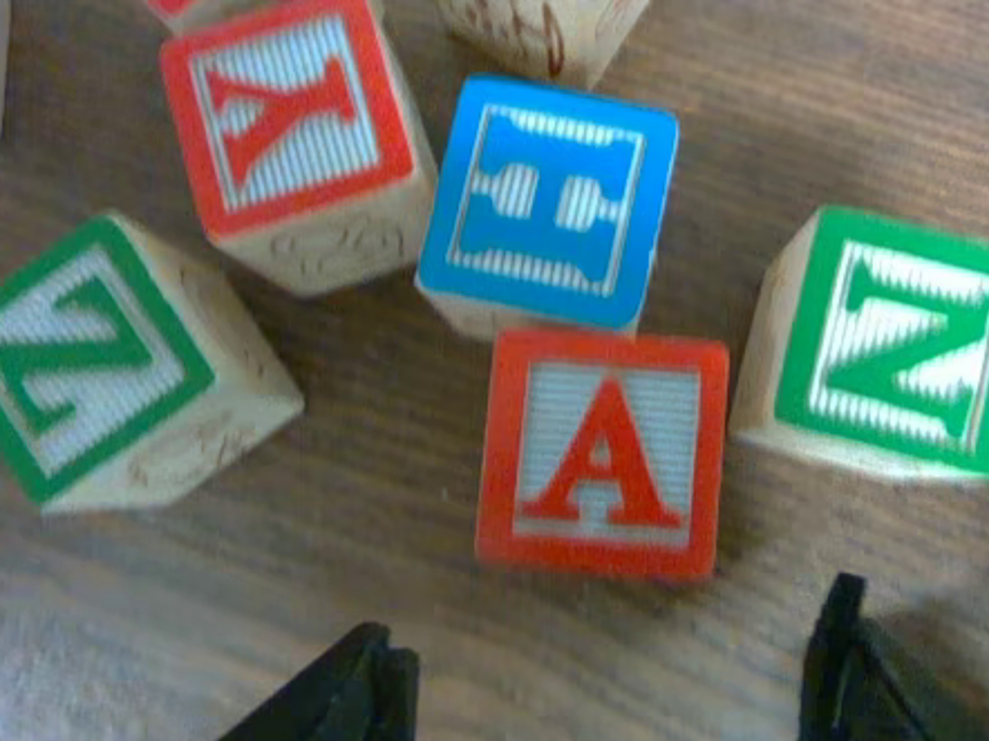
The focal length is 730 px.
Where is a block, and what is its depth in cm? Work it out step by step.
Pixel: (112, 366)
Edges: (0, 449), (233, 294)
Span in pixels = √((233 − 0)² + (449 − 294)²) = 280 px
Physical span ≈ 3.8 cm
Depth = focal length × physical span ÷ span in pixels = 730 × 3.8 ÷ 280 = 9.9 cm
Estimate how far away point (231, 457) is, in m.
0.121
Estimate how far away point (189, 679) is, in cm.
12.0
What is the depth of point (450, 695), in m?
0.119
